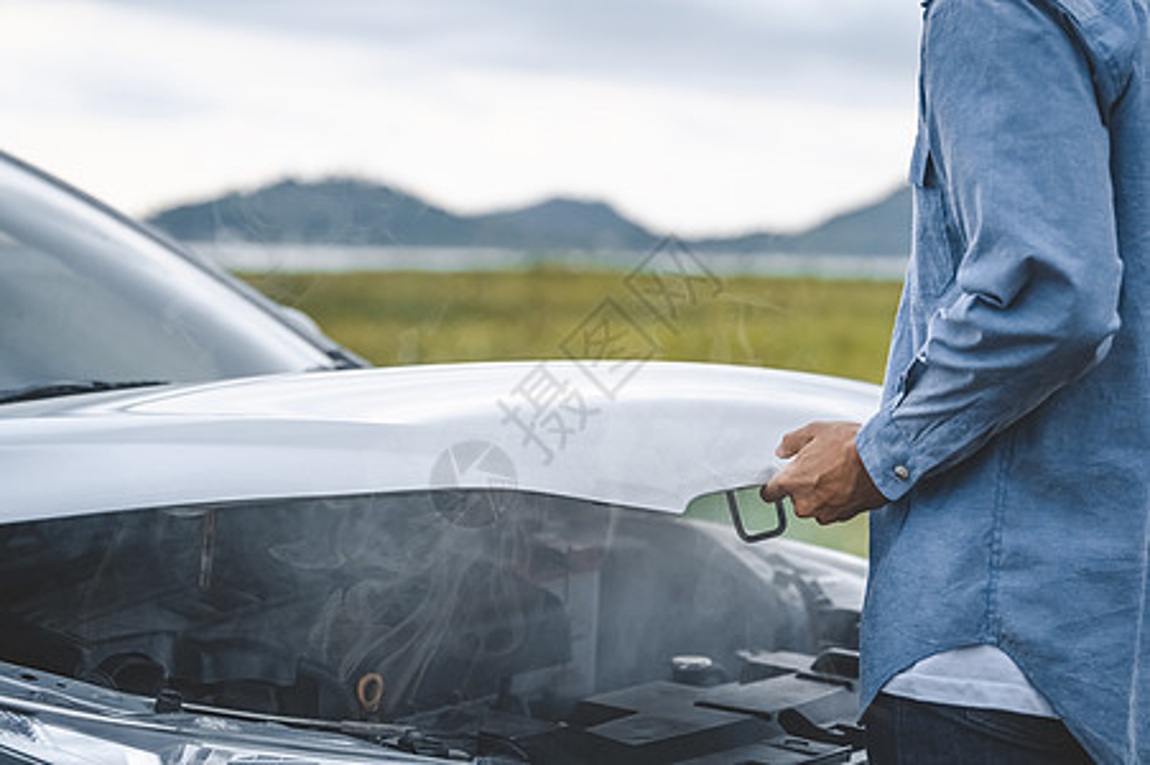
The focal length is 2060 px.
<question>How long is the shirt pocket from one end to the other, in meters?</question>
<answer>0.16</answer>
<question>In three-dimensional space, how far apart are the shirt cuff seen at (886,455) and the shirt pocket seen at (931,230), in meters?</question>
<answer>0.21</answer>
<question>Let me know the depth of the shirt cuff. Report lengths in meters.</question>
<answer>1.86</answer>
